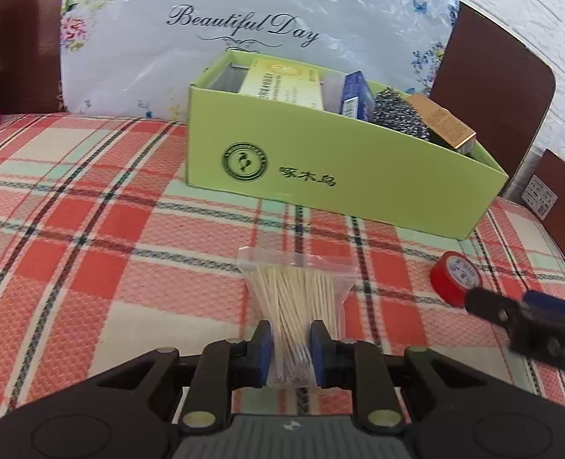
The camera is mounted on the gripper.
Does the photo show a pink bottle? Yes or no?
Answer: No
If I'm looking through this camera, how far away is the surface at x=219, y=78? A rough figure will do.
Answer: 11 inches
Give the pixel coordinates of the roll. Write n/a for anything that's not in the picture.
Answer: x=456, y=276
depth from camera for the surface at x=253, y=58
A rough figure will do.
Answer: 13 inches
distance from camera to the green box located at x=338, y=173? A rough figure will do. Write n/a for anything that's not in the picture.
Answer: 10 inches
